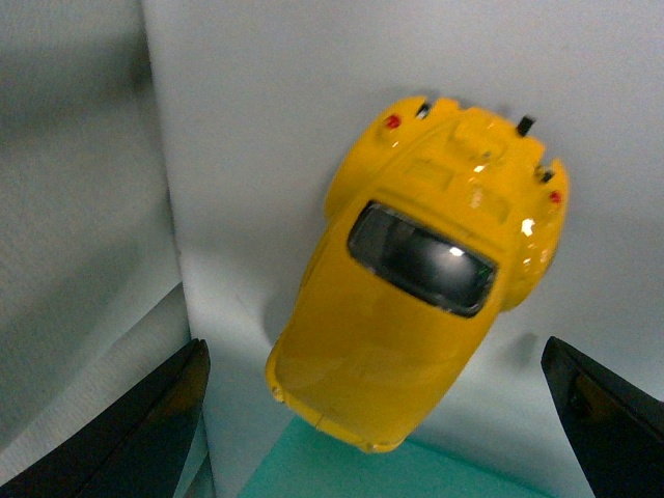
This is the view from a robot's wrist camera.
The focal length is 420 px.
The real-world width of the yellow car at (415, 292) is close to 3.6 cm.
